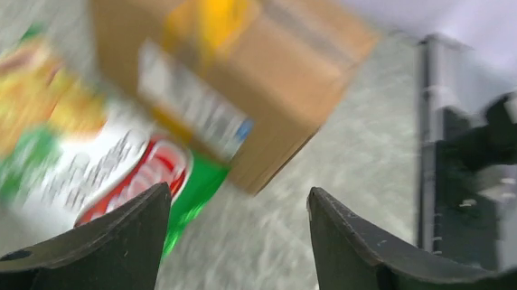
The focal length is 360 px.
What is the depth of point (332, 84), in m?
0.30
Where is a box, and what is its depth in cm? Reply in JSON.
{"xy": [268, 90], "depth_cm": 28.0}
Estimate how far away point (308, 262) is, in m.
0.42
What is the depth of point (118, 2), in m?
0.30
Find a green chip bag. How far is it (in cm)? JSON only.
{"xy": [64, 150], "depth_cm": 30.2}
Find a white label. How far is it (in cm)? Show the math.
Position in the image: (170, 86)
Endpoints: (139, 63), (243, 141)
Span in the image = sqrt((243 - 139)^2 + (141 - 63)^2) = 130 px
True span ≈ 13.3 cm
Distance = focal length * true span / span in the image = 360 * 13.3 / 130 = 36.8 cm
